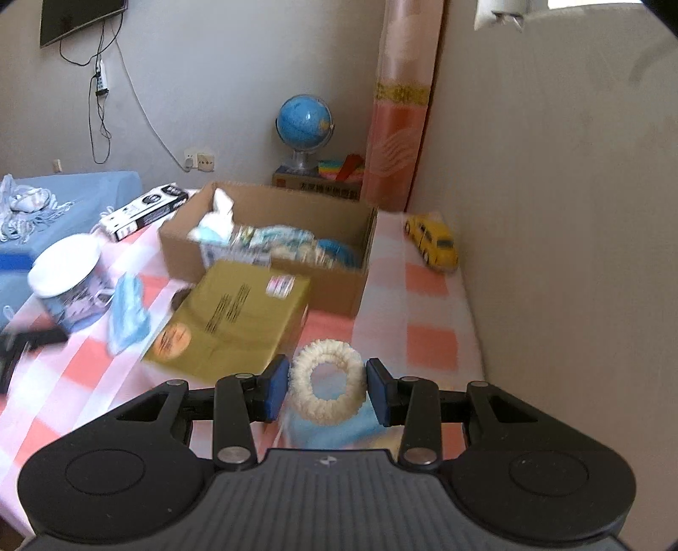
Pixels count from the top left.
How much is the distance from the surface at (589,359) to the cream knitted scrunchie at (327,388)? roughly 19.2 cm
Give me the range from the camera to the cream knitted scrunchie at (327,388). roughly 23.6 cm
Taking depth into account, what's the distance between the surface at (270,534) and the yellow toy car at (432,242)? roughly 41.1 cm
